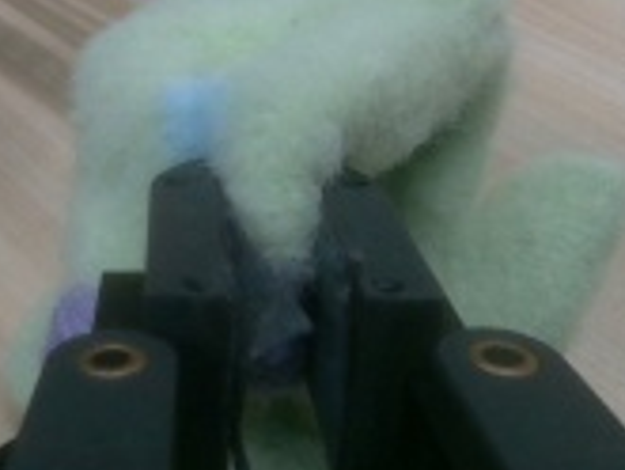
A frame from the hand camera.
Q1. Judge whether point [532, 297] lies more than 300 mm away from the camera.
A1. No.

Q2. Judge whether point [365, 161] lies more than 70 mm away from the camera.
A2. Yes.

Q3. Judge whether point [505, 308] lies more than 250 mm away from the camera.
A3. No.

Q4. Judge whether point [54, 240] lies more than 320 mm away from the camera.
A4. No.

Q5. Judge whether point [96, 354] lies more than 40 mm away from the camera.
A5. Yes.

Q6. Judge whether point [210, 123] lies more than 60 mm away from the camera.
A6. Yes.

